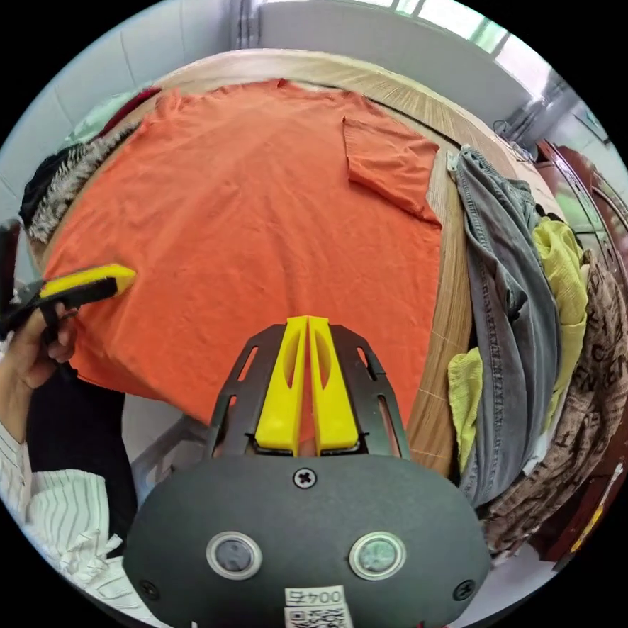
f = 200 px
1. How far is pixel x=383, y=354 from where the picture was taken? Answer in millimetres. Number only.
188
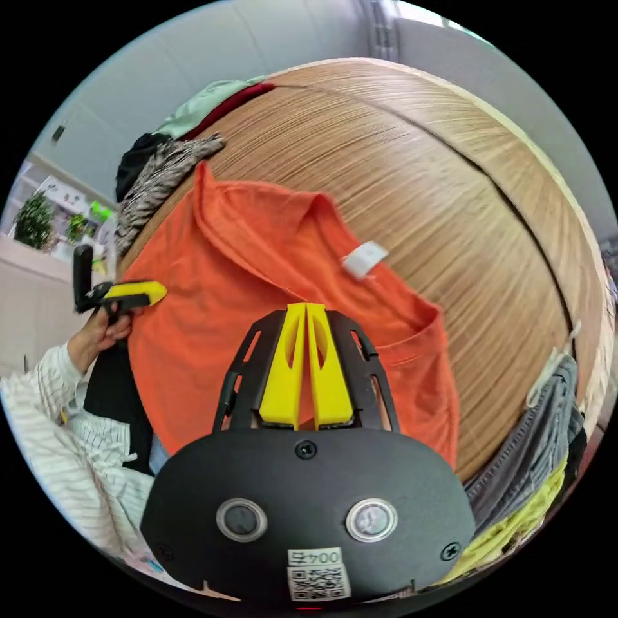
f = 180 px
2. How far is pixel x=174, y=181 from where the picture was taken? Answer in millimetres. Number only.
259
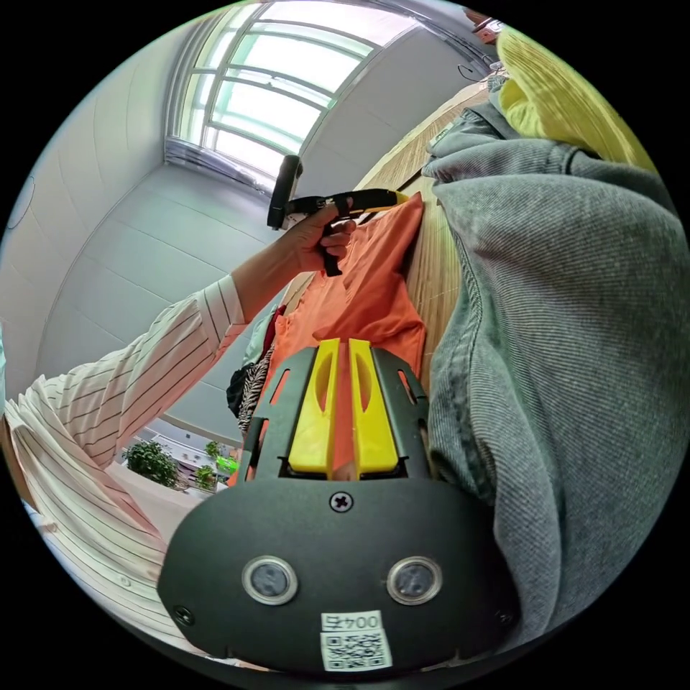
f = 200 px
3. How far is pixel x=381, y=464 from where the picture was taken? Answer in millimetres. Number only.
59
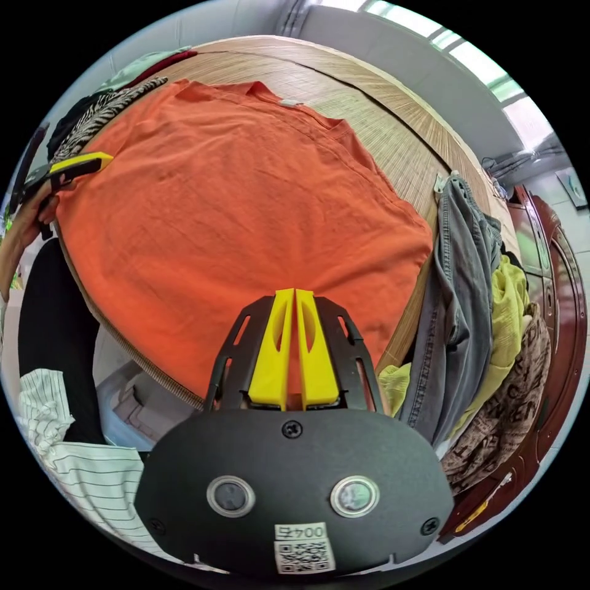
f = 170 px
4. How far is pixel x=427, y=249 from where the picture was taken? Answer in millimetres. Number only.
206
